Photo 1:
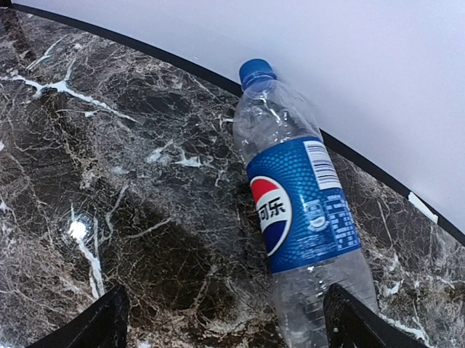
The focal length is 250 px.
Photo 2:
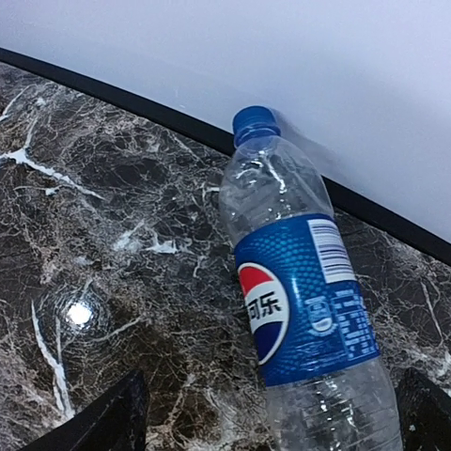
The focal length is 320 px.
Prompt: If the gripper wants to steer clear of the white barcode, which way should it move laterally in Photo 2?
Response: Left.

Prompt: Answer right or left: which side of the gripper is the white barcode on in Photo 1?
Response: Right.

